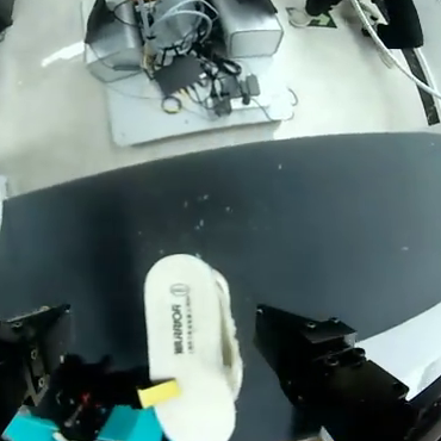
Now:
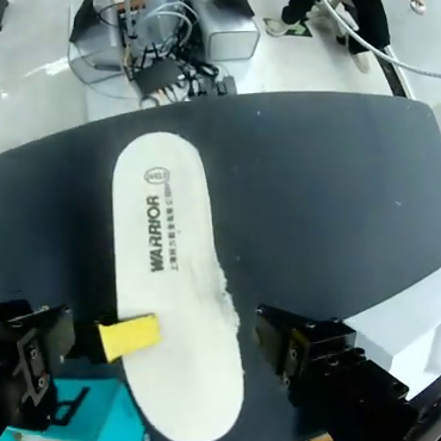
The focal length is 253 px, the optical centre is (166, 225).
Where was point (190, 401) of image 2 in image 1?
[197, 426]
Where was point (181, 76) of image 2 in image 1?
[203, 75]
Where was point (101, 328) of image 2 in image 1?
[140, 392]
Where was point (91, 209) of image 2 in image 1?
[121, 253]
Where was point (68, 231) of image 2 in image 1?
[101, 271]
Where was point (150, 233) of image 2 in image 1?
[174, 329]
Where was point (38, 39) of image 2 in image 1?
[53, 34]
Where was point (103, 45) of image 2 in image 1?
[120, 46]
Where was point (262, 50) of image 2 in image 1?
[286, 45]
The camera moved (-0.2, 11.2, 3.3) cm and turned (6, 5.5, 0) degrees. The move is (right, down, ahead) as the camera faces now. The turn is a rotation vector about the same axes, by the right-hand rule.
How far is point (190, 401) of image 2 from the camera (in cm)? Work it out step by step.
In image 1: (197, 426)
Lens distortion: too large to triangulate
Depth ≈ 15.6 cm
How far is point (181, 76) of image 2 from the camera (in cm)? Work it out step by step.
In image 1: (203, 75)
Lens distortion: too large to triangulate
Depth ≈ 95.0 cm
